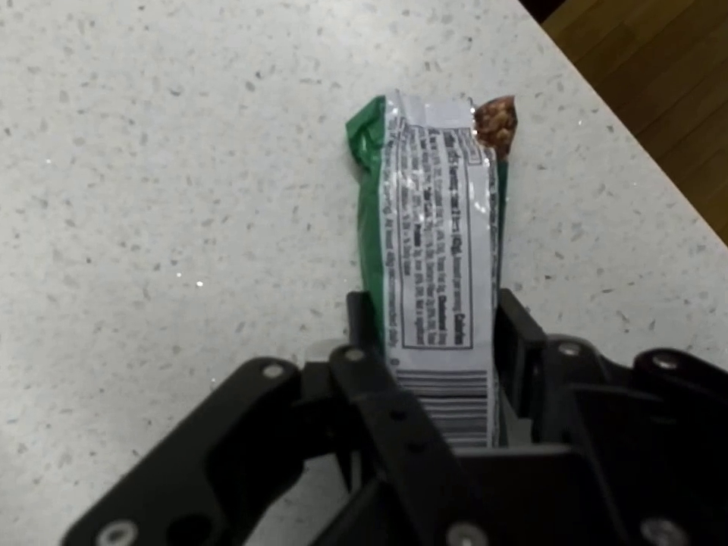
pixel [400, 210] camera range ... 15.7 cm
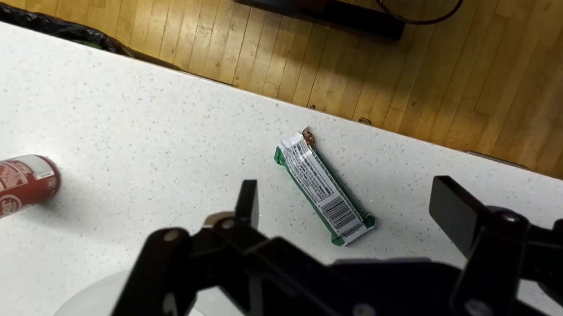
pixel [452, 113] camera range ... 116.6 cm
